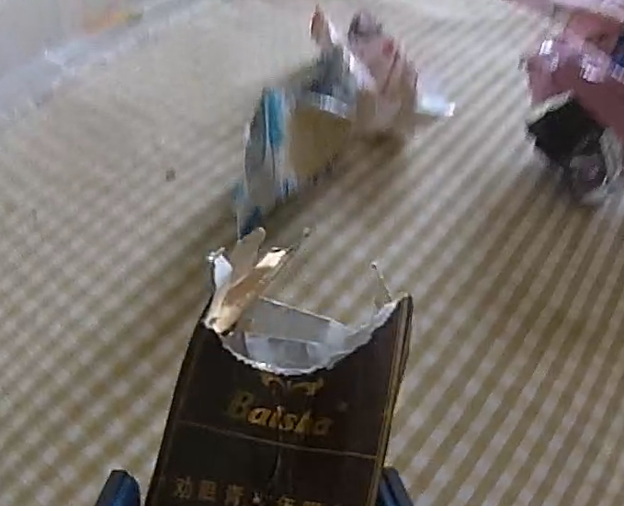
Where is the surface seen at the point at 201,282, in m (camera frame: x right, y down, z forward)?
(-0.045, 0.012, 0.228)

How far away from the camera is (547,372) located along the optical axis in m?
0.213

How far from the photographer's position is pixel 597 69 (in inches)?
9.67

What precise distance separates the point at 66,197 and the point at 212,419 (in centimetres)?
18.9

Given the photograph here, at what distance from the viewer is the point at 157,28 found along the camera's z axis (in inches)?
14.00

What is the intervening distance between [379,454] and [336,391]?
0.015 metres

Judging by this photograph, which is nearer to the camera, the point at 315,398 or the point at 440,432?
the point at 315,398

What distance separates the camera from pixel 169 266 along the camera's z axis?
0.759ft

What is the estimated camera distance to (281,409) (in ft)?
0.358

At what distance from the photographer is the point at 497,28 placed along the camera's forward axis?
389mm

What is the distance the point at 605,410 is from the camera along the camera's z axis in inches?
7.99

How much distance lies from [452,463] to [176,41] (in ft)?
0.976

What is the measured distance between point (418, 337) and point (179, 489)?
0.136 metres

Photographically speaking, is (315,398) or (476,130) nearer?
(315,398)

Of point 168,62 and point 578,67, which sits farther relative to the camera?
point 168,62

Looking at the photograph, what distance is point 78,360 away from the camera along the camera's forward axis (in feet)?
0.659

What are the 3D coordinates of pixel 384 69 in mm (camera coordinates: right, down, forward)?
(39, -97, 286)

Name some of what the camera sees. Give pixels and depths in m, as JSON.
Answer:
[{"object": "checked mat", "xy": [74, 352], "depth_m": 0.203}, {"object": "torn brown cigarette pack", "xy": [268, 461], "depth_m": 0.105}]
